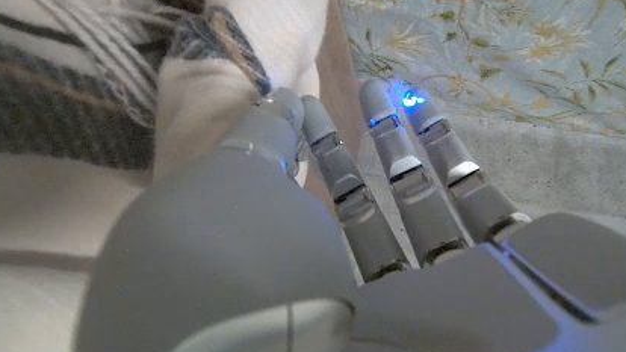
Is it the point at <328, 94> or the point at <588, 150> that's closer to the camera?
=> point at <328, 94>
the depth at the point at <608, 160>? (in inches)
=> 28.8
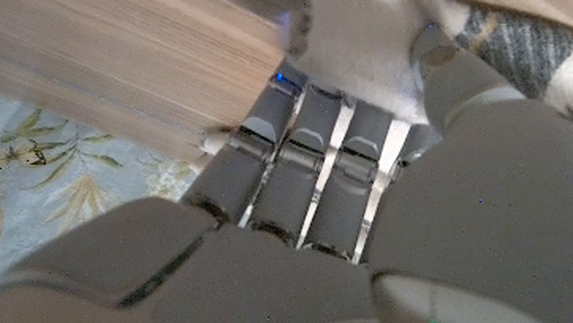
Is it the point at <110, 81> or the point at <508, 54> that's closer to the camera?
=> point at <508, 54>
the depth at the point at <64, 5>? (in inches)
=> 10.1
